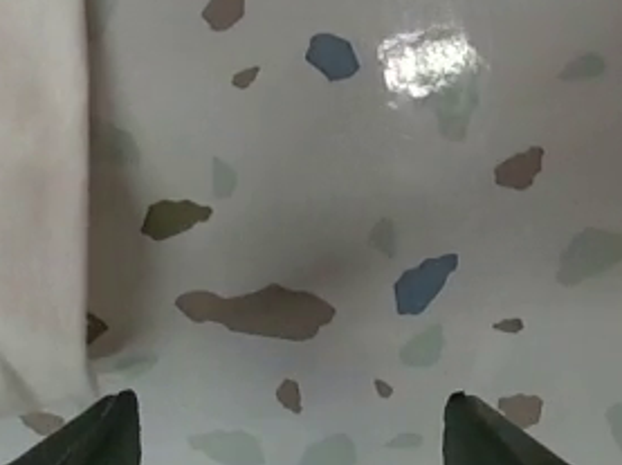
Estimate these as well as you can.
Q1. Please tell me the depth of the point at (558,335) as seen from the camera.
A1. 18.6 centimeters

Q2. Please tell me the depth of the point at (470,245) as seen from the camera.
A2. 17.7 centimeters

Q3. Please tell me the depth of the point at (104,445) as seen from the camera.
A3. 11.8 centimeters

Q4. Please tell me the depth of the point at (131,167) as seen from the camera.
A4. 16.4 centimeters

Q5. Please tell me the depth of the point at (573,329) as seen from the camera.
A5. 18.6 centimeters

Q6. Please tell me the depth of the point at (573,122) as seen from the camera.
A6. 16.9 centimeters

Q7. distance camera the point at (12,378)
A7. 17.7 centimeters

